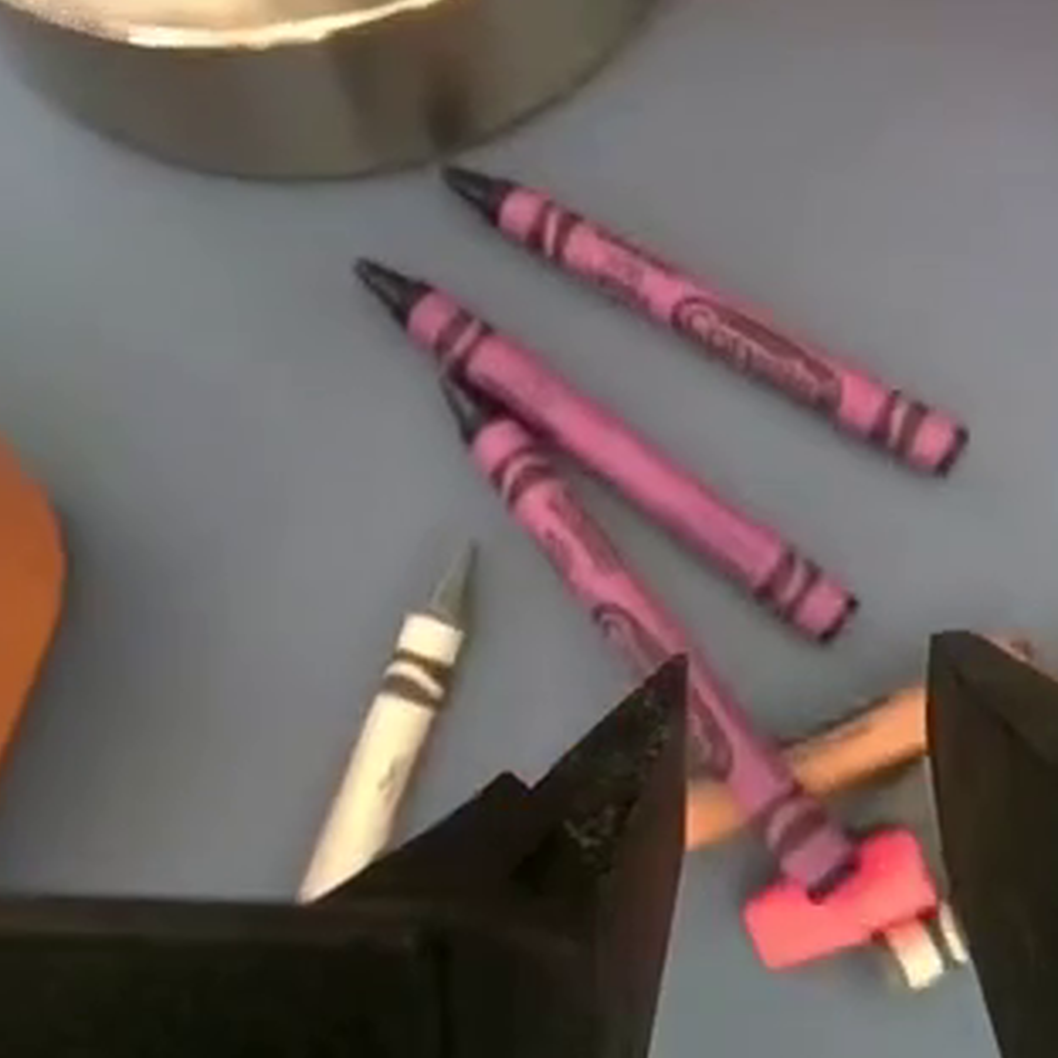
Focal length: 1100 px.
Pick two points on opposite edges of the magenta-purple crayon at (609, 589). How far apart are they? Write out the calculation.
Actual span ≈ 9.0 cm
Opposite edges: (448, 382), (837, 882)
Span in pixels = √((837 − 448)² + (882 − 382)²) = 633 px
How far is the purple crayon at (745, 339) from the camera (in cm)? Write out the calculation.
Actual span ≈ 9.1 cm
Opposite edges: (445, 175), (957, 455)
Span in pixels = √((957 − 445)² + (455 − 175)²) = 584 px
Distance = focal length × actual span / span in pixels = 1100 × 9.1 / 584 = 17.1 cm
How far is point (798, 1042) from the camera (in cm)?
14.6
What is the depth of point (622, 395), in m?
0.169
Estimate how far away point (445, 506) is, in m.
0.164
